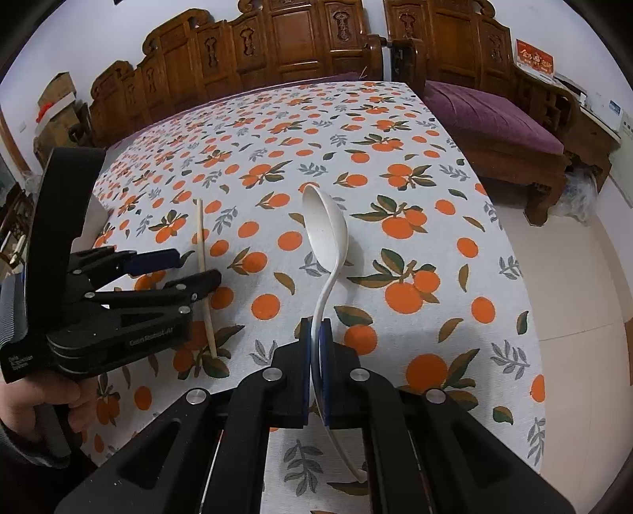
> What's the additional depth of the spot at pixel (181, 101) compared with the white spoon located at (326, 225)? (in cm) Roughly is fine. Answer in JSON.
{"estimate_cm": 89}
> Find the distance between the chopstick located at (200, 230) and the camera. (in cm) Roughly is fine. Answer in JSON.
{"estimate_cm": 23}
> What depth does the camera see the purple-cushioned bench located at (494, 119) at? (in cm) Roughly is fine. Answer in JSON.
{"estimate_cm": 51}
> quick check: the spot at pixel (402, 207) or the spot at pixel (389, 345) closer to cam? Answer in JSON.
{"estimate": "spot at pixel (389, 345)"}
